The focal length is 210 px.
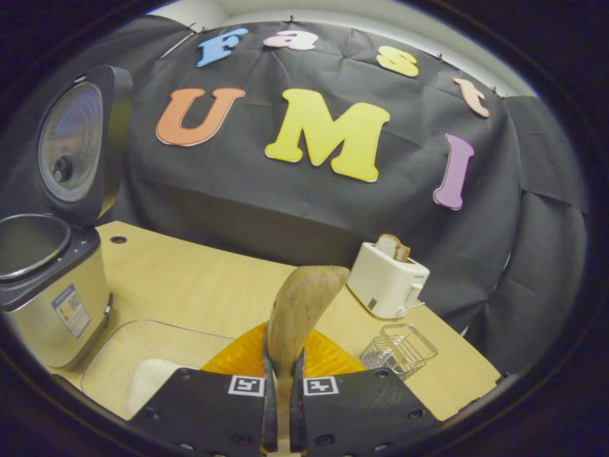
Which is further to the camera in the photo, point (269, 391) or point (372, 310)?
point (372, 310)

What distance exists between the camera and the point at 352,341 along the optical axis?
0.330 metres

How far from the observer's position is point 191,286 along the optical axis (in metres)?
0.376

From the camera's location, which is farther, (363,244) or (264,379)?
(363,244)

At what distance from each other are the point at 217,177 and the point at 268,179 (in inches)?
6.71

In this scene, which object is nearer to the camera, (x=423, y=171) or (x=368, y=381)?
(x=368, y=381)

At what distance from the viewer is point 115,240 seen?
1.493 feet

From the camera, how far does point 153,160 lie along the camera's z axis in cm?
60.0

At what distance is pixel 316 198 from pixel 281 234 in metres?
0.166

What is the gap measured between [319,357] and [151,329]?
0.916 feet

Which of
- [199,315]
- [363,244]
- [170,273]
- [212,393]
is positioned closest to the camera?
[212,393]

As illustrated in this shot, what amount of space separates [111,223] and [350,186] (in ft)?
3.079

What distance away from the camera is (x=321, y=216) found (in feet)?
2.117

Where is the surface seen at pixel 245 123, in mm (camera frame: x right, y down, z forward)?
(-181, -407, 603)

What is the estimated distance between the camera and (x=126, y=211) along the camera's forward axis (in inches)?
25.24

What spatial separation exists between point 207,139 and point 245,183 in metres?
0.233

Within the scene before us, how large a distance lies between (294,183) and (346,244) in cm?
27.0

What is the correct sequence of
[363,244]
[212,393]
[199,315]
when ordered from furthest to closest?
[363,244] > [199,315] > [212,393]

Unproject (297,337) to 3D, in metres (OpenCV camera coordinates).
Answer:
(-0.002, 0.060, 0.089)

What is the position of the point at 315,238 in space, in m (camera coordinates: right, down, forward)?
(0.036, 0.034, 0.663)

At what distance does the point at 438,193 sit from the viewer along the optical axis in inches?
24.43

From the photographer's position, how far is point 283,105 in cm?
59.6

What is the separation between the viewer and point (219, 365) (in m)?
0.073
